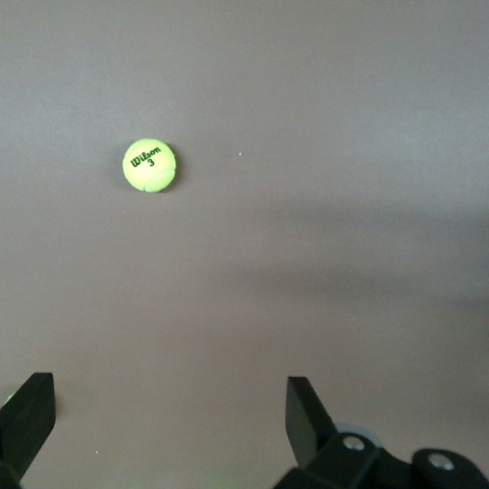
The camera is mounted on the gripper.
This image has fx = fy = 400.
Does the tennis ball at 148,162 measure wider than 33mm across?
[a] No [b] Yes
[b] Yes

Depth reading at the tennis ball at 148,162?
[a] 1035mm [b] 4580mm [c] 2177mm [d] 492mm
[d] 492mm

